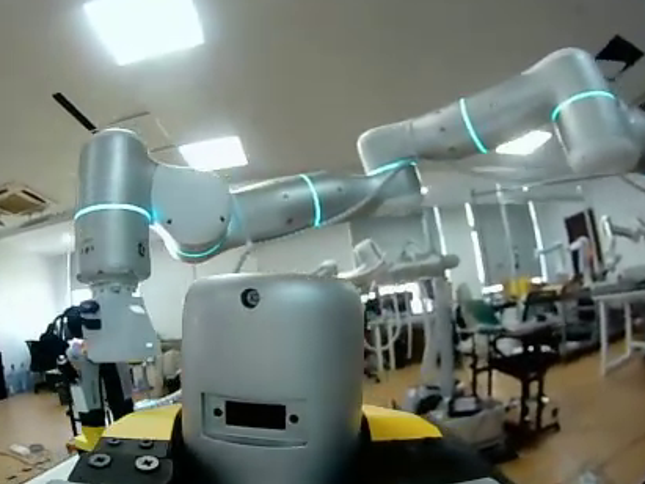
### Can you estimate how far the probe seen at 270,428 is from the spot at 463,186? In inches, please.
200.3 in

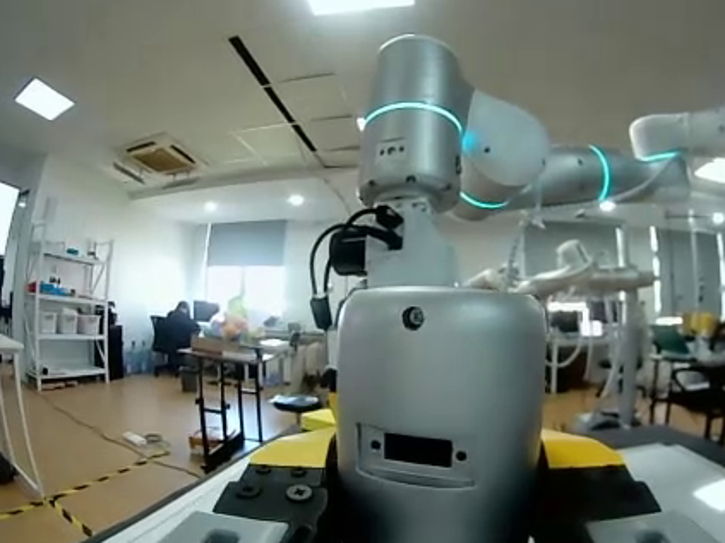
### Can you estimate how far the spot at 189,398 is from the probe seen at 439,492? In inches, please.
168.6 in

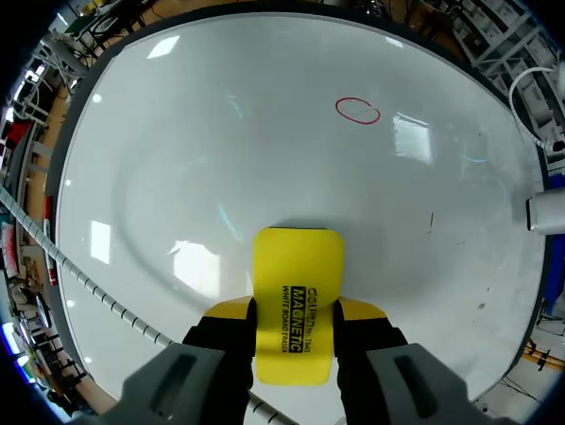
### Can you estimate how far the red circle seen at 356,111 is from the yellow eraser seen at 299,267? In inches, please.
5.0 in

